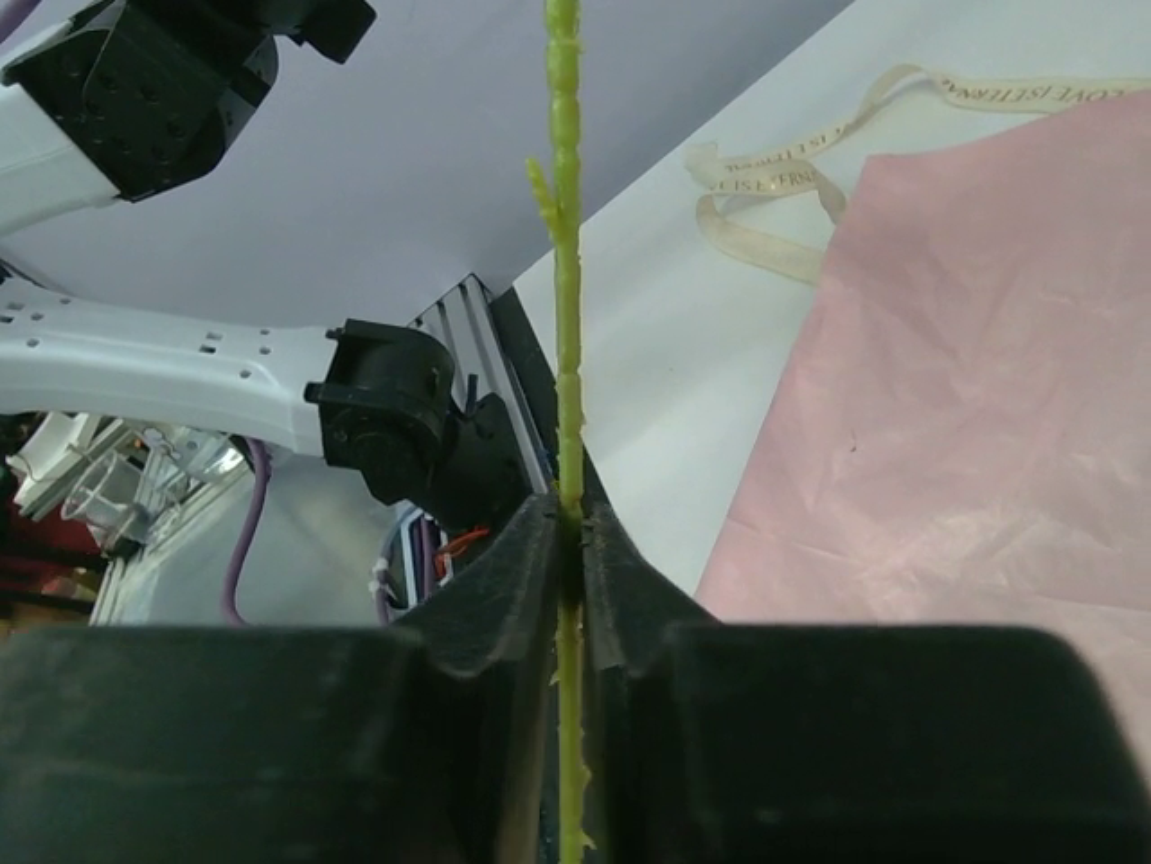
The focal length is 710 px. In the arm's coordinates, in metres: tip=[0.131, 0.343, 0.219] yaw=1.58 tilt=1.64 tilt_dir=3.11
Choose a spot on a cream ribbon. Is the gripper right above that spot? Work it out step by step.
Cream ribbon: pixel (781, 171)
Spot straight below the gripper: (861, 781)
Error right in the picture ≈ 0.060 m (measured parallel to the ground, though from here the point appears left of the landing spot)
Error up in the picture ≈ 0.390 m
Picture right, in the arm's axes = (cos(yaw), sin(yaw)) = (cos(1.58), sin(1.58)) = (-0.009, 1.000)
Picture up, in the arm's axes = (-sin(yaw), cos(yaw)) = (-1.000, -0.009)
Move = error right * picture right + error up * picture up = 0.060 * (-0.009, 1.000) + 0.390 * (-1.000, -0.009) = (-0.391, 0.056) m
Goal = tip + move = (0.131, 0.343) + (-0.391, 0.056) = (-0.260, 0.399) m
Distance to move = sqrt((-0.391)^2 + 0.056^2) = 0.395 m
Lined up (within 0.02 m)? 0.395 >= 0.02, so no
